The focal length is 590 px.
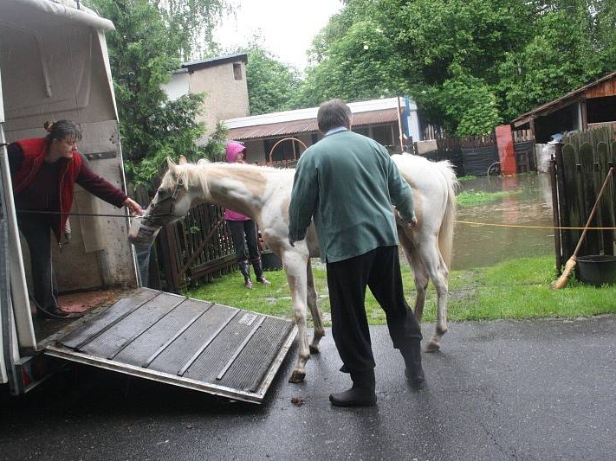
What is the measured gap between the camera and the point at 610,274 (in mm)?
6385

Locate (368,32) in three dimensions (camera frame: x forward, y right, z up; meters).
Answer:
(30.13, 3.09, 10.11)

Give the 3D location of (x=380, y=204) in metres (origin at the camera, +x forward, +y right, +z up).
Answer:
(4.07, 0.50, 0.18)

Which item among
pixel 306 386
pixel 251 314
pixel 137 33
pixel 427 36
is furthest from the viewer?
pixel 427 36

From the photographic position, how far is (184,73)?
25.8 meters

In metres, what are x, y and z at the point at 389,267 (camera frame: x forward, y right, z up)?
(4.12, 0.57, -0.26)

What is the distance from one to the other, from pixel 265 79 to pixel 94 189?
1365 inches

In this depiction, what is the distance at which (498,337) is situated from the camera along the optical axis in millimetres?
5370

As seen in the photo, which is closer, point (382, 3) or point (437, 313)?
point (437, 313)

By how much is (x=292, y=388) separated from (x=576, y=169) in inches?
168

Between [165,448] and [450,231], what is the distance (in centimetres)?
324

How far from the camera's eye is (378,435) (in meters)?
3.71

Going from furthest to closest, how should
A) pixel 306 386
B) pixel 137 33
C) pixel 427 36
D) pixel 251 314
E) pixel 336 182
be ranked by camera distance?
1. pixel 427 36
2. pixel 137 33
3. pixel 251 314
4. pixel 306 386
5. pixel 336 182

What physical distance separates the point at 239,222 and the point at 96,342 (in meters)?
4.04

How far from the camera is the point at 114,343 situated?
4521mm

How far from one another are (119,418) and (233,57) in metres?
26.6

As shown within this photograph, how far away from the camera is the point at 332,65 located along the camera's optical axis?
1234 inches

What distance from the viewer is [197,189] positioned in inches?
205

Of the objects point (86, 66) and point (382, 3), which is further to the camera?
point (382, 3)

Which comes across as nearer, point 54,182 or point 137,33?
point 54,182

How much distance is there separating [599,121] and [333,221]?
1017 inches

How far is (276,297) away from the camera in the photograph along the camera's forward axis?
7.66 metres

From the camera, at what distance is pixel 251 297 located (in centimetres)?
783
